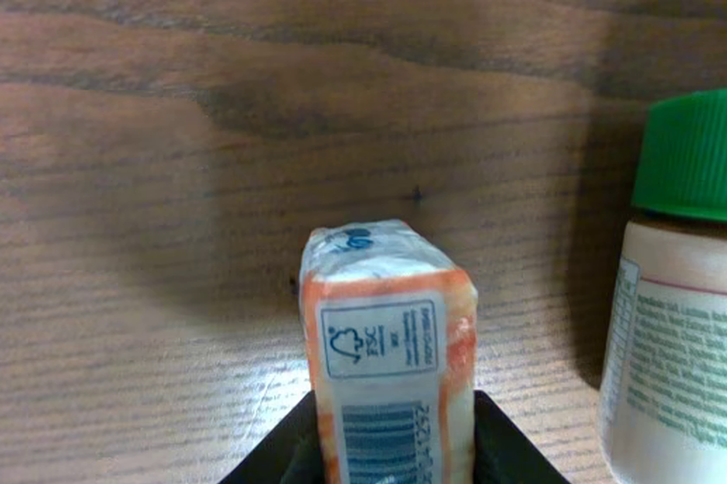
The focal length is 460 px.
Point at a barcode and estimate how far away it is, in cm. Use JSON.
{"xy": [385, 428], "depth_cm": 6.7}
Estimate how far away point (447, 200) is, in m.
0.116
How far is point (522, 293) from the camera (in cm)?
12.4
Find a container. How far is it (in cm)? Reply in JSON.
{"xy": [717, 424], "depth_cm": 7.7}
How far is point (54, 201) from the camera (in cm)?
10.5
